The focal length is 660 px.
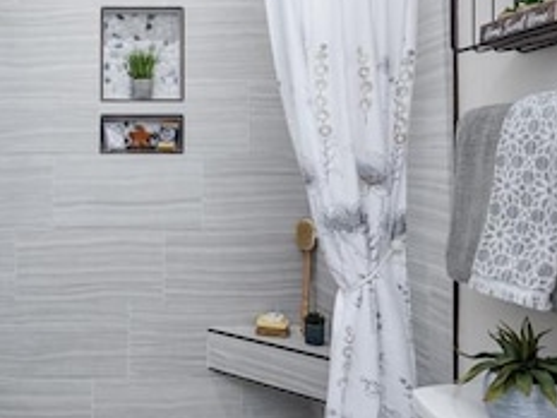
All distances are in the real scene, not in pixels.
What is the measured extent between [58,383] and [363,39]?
1.74 meters

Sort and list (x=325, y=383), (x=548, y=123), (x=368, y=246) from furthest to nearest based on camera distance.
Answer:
(x=325, y=383) > (x=368, y=246) > (x=548, y=123)

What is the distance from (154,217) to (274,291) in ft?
1.87

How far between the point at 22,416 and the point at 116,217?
889 mm

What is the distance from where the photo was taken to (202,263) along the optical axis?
269 cm

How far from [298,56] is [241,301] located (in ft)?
4.15

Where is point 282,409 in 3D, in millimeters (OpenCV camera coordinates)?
(-16, 803, 2787)

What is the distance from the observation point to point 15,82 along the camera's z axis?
2.44 meters

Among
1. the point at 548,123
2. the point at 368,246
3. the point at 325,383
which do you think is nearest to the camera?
the point at 548,123

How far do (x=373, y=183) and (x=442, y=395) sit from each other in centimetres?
53

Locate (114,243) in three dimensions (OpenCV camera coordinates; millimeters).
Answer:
(-665, 142, 2589)

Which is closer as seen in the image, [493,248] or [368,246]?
[493,248]

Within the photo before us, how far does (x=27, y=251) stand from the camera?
8.17 feet

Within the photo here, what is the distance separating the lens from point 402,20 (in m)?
1.80

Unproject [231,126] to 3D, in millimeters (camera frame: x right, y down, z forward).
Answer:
(-206, -334, 2697)

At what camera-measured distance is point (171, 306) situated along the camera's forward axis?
8.74ft

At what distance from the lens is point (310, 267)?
2746 millimetres

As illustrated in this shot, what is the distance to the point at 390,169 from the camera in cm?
180

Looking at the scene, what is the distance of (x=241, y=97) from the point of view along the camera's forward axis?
2.70 m

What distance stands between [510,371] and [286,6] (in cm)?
98

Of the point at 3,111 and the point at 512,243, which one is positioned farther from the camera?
the point at 3,111

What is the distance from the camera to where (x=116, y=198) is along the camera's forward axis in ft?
8.47

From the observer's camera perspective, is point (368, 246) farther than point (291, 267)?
No
